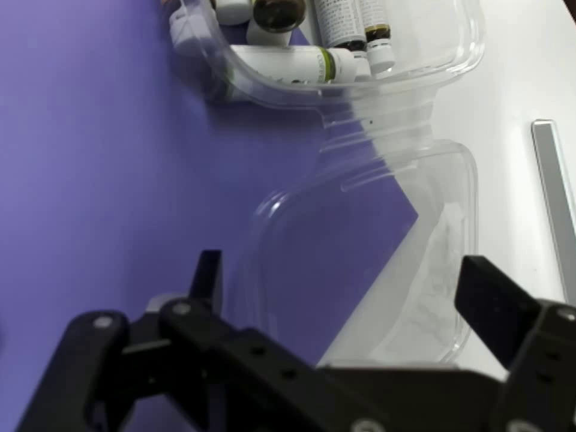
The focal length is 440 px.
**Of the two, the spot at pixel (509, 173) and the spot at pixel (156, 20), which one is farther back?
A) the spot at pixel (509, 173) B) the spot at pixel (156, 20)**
A

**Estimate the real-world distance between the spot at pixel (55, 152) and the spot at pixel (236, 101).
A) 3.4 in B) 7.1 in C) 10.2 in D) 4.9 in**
A

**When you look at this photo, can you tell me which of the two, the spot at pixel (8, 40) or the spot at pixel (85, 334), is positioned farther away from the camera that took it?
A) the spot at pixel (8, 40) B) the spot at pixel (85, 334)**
A

